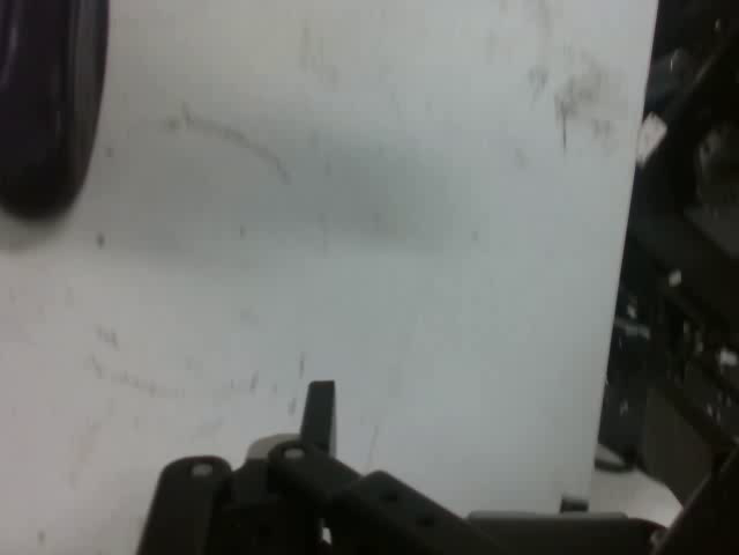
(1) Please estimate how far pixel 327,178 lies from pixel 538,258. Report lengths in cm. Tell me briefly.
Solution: From pixel 327,178 to pixel 538,258 it is 10.7 centimetres.
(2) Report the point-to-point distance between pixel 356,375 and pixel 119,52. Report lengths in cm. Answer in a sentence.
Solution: The direct distance between pixel 356,375 and pixel 119,52 works out to 16.9 centimetres.
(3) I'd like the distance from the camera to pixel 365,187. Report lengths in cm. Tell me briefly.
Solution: Looking through the camera, pixel 365,187 is about 31.4 centimetres away.
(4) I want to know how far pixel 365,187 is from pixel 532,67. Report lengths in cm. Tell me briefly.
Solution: As the crow flies, pixel 365,187 to pixel 532,67 is 9.9 centimetres.
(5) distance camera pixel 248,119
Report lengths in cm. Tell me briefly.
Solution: The camera's distance to pixel 248,119 comes out to 30.3 centimetres.
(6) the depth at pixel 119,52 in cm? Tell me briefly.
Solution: Pixel 119,52 has a depth from the camera of 29.2 centimetres.
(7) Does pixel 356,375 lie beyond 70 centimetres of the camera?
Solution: no
